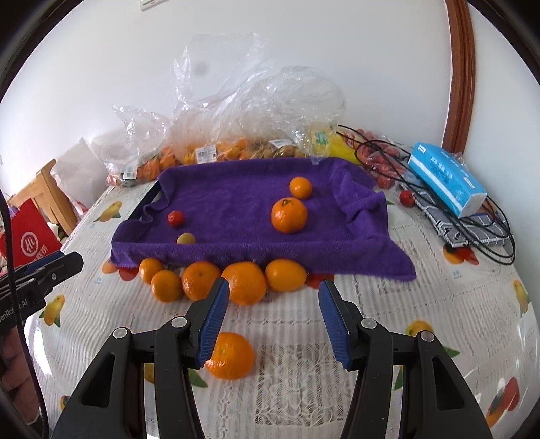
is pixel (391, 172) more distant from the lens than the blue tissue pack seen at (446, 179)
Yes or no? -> Yes
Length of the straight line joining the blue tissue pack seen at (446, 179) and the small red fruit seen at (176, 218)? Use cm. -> 43 centimeters
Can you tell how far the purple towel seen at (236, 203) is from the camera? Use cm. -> 31 centimeters
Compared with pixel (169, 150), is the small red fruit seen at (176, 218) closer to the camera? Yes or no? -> Yes
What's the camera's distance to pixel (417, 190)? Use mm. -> 293 millimeters
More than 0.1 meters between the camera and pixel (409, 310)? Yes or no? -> Yes
